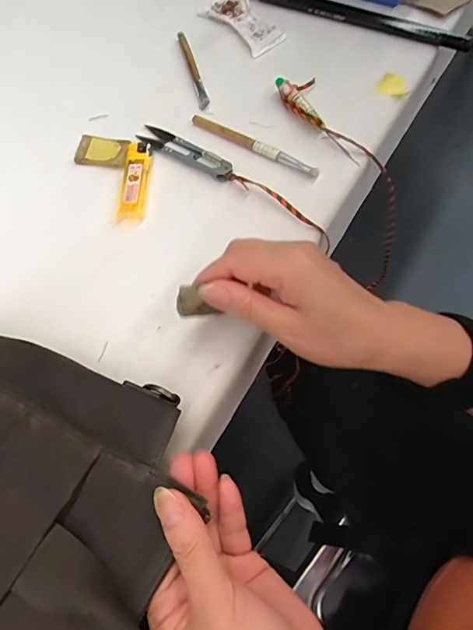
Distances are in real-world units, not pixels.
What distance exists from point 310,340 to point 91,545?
16.6 centimetres

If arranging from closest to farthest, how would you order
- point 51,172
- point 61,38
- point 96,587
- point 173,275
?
point 96,587 < point 173,275 < point 51,172 < point 61,38

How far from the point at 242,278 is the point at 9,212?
23.7 centimetres

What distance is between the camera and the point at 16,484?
9.10 inches

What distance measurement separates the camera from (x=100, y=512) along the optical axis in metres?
0.240

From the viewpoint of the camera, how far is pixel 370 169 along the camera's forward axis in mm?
398

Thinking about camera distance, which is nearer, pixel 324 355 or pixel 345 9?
pixel 324 355

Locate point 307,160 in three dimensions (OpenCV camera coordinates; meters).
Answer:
(0.063, -0.137, 0.391)

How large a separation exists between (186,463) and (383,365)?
0.134m

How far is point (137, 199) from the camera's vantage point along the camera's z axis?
368 mm

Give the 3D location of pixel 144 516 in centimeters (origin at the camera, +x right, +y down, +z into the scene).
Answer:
(-5.1, 11.2, 24.4)

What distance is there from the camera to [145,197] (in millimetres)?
374

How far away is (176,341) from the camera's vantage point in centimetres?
32.2

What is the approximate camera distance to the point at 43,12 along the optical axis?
0.520 meters

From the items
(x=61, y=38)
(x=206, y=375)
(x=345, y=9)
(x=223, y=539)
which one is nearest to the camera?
(x=223, y=539)

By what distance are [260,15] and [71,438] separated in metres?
0.470

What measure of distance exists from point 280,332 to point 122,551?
0.491 feet

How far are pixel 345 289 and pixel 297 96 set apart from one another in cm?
22.6

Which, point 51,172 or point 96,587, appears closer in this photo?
point 96,587

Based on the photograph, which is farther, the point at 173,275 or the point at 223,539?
the point at 173,275

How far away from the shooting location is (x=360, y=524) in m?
0.469

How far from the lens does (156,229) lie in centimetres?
36.5

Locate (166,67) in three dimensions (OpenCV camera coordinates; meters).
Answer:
(-0.072, -0.255, 0.451)
